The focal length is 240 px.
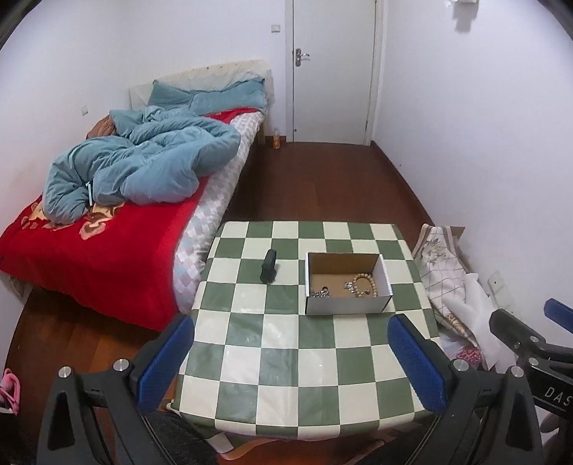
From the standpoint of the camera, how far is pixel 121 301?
2.018ft

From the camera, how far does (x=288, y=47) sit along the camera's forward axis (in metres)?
1.74

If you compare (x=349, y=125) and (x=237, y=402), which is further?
(x=349, y=125)

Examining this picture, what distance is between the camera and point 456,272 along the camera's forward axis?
858 millimetres

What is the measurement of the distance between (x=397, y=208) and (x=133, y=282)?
5.303 ft

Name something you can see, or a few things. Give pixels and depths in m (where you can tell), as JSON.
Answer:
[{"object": "rumpled blue duvet", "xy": [143, 166], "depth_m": 0.716}, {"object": "white door", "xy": [332, 64], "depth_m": 1.843}, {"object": "table", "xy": [249, 353], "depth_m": 0.419}, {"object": "bed", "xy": [78, 250]}]

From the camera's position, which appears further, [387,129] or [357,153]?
[357,153]

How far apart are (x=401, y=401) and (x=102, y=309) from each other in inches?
39.25

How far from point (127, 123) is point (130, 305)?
3.820 ft

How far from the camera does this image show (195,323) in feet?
1.53

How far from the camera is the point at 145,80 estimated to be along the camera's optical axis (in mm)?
1811

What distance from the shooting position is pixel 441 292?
0.77 metres

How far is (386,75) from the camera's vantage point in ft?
5.73

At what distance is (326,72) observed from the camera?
6.265ft

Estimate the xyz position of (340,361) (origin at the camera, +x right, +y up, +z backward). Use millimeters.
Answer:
(106, -253, -403)

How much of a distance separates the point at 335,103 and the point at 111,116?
80.14 inches

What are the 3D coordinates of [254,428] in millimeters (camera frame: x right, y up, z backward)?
(-58, -343, -303)

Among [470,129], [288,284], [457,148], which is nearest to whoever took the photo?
[288,284]
